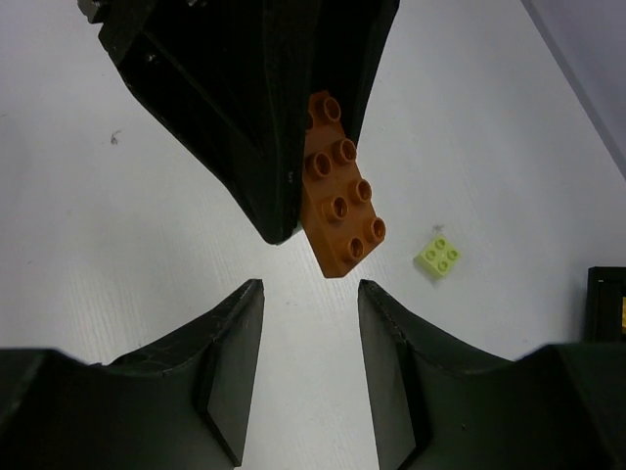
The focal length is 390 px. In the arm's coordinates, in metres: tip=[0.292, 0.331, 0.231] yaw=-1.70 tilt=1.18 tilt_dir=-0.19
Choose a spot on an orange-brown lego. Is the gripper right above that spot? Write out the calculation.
Orange-brown lego: pixel (342, 225)
Going straight down, the gripper lands at: (278, 332)
Offset right in the picture ~ 0.011 m
Offset up in the picture ~ 0.020 m
Picture right, in the arm's axes = (cos(yaw), sin(yaw)) = (cos(-1.70), sin(-1.70)) = (-0.129, -0.992)
Picture up, in the arm's axes = (-sin(yaw), cos(yaw)) = (0.992, -0.129)
Move = offset right * picture right + offset up * picture up = 0.011 * (-0.129, -0.992) + 0.020 * (0.992, -0.129) = (0.018, -0.013) m
New position = tip + move = (0.292, 0.331) + (0.018, -0.013) = (0.310, 0.318) m
Length of the move = sqrt(0.018**2 + (-0.013)**2) = 0.022 m
Lined up (within 0.02 m)? 0.022 >= 0.02, so no
